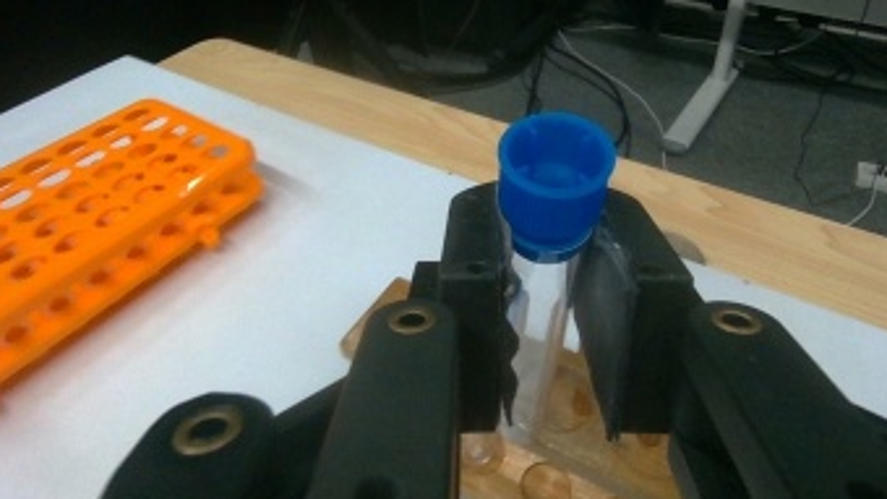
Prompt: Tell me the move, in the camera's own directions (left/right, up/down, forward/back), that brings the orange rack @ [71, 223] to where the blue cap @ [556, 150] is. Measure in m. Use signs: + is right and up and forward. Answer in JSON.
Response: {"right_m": 0.236, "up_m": 0.019, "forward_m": -0.226}

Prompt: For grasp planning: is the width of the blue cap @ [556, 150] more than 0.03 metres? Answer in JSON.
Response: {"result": false}

